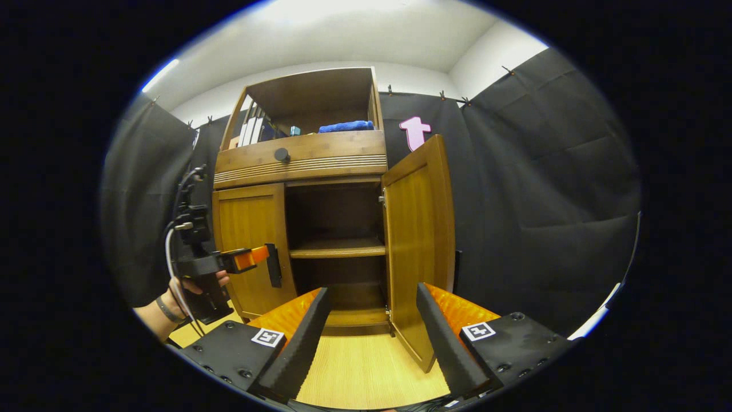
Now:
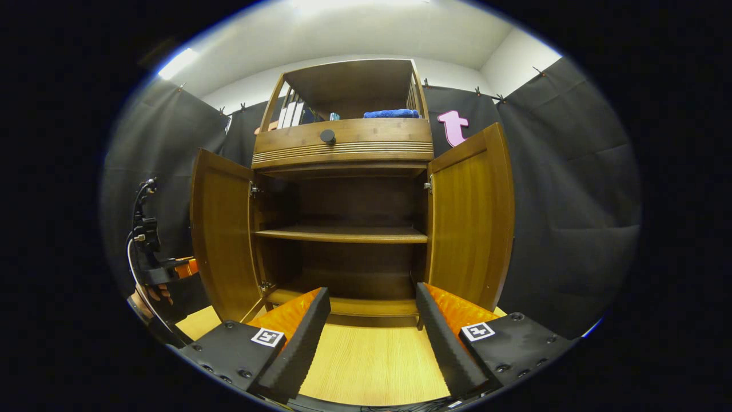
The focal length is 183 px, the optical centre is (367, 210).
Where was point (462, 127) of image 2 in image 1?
[424, 133]
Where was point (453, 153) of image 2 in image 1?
[401, 167]
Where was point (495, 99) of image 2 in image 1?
[460, 103]
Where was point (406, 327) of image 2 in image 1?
[380, 334]
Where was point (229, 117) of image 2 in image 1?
[196, 130]
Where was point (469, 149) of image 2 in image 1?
[413, 163]
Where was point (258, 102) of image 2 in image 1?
[224, 115]
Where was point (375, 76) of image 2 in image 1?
[335, 87]
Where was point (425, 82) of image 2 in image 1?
[389, 89]
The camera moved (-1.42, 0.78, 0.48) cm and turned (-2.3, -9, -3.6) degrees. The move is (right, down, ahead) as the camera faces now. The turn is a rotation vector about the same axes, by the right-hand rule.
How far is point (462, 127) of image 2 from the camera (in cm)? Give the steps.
Same point in image 1: (424, 133)
Lens distortion: too large to triangulate
Estimated depth ~ 33.4 cm
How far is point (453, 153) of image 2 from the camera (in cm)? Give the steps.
Same point in image 1: (401, 167)
Lens distortion: too large to triangulate
Estimated depth ~ 10.7 cm
